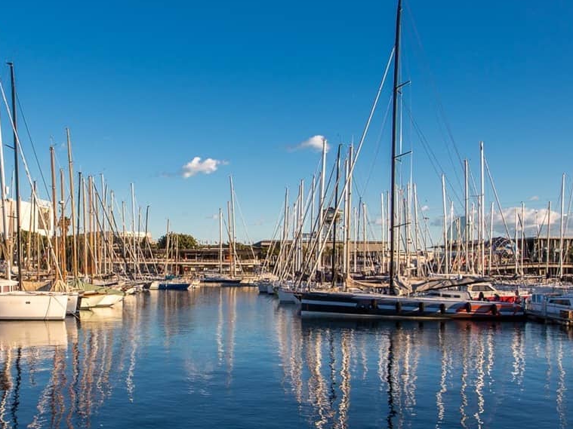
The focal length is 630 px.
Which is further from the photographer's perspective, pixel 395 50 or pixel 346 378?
pixel 395 50

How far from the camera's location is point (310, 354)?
32.5 m

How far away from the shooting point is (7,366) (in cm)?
2562

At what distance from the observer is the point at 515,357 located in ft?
109

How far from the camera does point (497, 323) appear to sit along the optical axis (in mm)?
50718

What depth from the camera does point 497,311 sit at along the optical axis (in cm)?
5284

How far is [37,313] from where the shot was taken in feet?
141

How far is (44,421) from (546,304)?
4525cm

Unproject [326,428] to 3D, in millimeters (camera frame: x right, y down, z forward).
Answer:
(1069, 6074, 17922)

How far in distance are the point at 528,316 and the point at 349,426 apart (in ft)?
136

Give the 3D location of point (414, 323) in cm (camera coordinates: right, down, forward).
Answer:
(959, 844, 4997)

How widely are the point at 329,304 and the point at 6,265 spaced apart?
28074 millimetres

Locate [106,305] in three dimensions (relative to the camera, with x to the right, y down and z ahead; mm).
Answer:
(-17101, 8739, 57920)

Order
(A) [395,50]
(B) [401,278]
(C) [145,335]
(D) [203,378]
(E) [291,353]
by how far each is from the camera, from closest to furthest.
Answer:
(D) [203,378], (E) [291,353], (C) [145,335], (A) [395,50], (B) [401,278]

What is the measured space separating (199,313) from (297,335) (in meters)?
18.6

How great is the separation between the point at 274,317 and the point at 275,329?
9568 millimetres

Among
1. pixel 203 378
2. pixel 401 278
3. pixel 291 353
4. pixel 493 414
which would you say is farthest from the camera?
pixel 401 278

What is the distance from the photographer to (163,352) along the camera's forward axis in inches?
1268

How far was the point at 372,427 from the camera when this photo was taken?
717 inches

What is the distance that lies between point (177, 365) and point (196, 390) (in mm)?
5862

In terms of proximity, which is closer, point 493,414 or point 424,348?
point 493,414

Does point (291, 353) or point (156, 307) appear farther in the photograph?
point (156, 307)

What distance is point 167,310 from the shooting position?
199 feet
